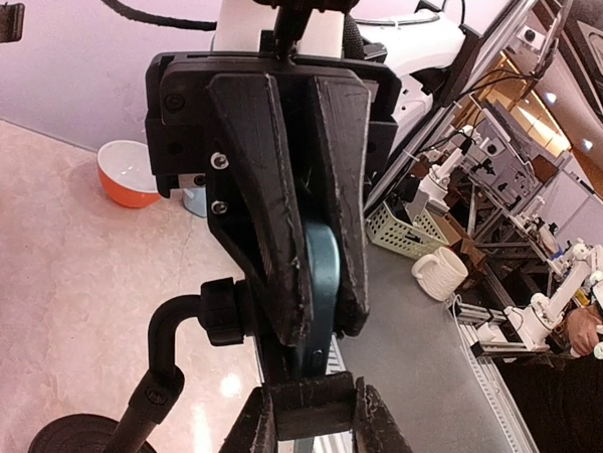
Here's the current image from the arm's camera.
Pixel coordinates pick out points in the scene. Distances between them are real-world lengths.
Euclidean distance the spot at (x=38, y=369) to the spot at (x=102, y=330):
8 cm
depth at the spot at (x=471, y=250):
302 cm
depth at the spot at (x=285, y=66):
11 cm
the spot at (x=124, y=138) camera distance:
57 cm
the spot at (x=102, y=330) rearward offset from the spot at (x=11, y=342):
7 cm
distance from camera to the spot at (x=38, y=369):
24 cm
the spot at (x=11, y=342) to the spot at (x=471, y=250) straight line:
334 cm
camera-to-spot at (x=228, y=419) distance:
31 cm
